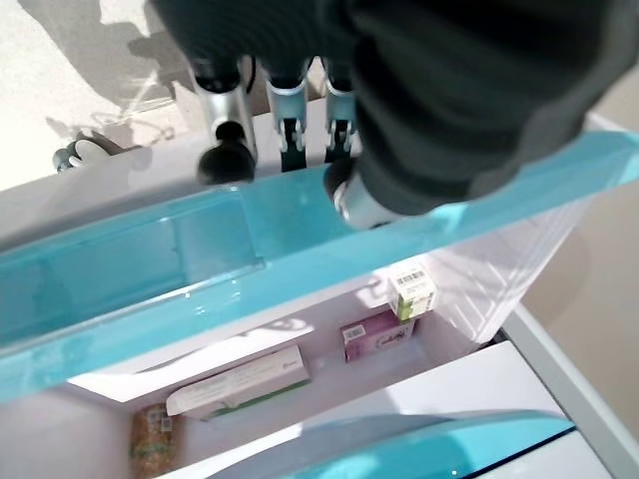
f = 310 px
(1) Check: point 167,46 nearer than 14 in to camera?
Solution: No
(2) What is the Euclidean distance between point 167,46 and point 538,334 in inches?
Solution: Approx. 27.4 in
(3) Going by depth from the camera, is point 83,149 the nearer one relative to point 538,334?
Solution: No
